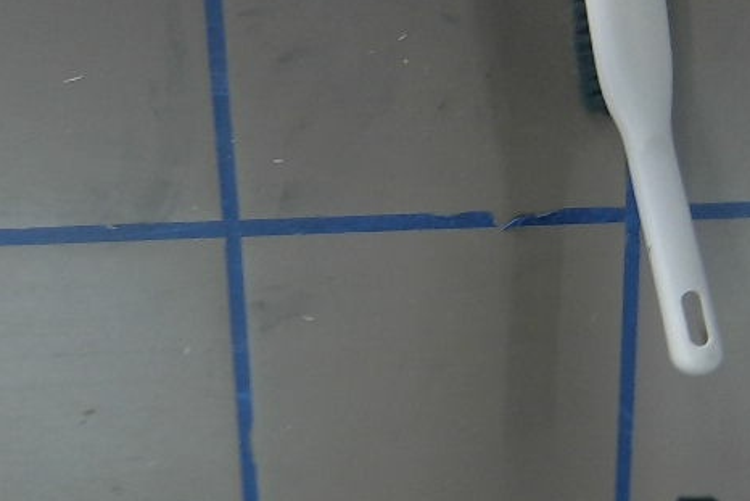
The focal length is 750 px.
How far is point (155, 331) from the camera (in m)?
0.44
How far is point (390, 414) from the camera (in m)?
0.46
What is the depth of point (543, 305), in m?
0.45
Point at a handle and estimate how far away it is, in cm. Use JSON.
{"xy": [681, 287], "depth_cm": 36.9}
